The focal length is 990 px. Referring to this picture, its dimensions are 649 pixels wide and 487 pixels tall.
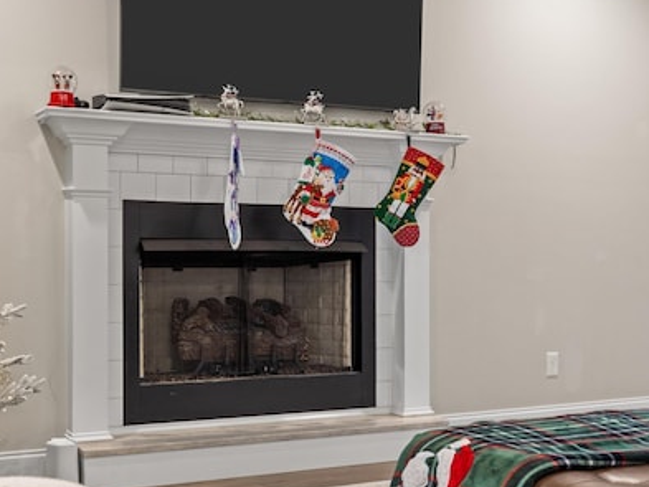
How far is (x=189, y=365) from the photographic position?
14.0 feet

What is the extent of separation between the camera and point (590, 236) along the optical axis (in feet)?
17.4

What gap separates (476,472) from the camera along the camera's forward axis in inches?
79.9

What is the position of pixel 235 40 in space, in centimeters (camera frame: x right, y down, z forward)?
(-39, -88, 433)

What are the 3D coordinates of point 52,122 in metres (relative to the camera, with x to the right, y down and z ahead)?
(-1.06, -0.47, 3.87)

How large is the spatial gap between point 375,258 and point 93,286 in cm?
135

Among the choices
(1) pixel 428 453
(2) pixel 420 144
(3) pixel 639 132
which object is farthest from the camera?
(3) pixel 639 132

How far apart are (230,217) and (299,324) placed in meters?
0.72

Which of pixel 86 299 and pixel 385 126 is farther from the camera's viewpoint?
pixel 385 126

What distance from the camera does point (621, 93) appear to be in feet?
17.8

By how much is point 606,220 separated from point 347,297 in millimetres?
1631

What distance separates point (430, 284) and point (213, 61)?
147 cm

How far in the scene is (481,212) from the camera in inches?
195

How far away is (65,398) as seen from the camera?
13.0ft

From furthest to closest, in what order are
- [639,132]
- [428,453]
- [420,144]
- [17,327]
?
[639,132], [420,144], [17,327], [428,453]

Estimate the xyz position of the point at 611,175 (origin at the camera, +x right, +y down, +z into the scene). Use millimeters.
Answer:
(1549, -364, 5370)

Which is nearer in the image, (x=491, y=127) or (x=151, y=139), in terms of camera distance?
(x=151, y=139)

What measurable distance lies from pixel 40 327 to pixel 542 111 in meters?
2.76

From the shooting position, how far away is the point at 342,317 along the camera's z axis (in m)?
4.63

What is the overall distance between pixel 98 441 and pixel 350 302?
135 centimetres

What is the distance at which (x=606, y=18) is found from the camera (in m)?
5.40

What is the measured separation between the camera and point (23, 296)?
3.92 metres
